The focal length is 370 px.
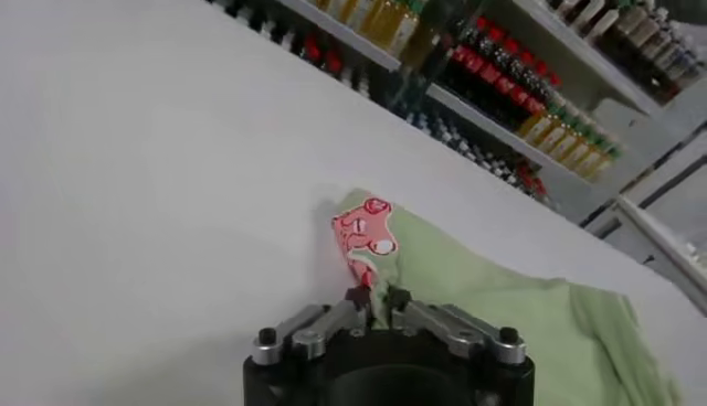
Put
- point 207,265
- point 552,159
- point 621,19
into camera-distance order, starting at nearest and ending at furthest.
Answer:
point 207,265
point 621,19
point 552,159

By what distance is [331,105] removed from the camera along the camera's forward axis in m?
0.410

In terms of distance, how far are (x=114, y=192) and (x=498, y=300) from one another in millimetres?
292

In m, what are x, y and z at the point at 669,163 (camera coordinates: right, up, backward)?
(2.002, 0.286, -2.284)

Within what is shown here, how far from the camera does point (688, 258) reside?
1130 millimetres

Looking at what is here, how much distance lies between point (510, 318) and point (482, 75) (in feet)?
3.654

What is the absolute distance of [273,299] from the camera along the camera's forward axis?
0.197 m

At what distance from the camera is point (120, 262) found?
0.543ft

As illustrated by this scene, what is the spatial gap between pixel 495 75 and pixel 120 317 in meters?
1.325

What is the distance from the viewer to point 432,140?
0.515 m

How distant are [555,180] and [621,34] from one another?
26.88 inches

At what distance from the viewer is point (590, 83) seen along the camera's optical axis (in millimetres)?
1608

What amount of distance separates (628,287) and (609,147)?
1107mm

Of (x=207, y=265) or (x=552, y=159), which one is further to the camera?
(x=552, y=159)

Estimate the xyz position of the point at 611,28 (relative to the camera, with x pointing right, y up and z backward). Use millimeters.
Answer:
(851, 597, -1191)

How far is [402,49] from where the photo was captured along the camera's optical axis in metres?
1.153

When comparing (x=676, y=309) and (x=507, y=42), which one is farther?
(x=507, y=42)

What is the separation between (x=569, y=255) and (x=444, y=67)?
88.4 cm

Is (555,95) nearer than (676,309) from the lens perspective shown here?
No

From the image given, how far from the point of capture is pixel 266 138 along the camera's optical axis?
296 mm

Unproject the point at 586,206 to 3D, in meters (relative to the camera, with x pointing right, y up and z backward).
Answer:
(0.987, 0.009, -1.537)

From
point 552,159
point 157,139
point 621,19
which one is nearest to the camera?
point 157,139

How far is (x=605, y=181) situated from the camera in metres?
1.483
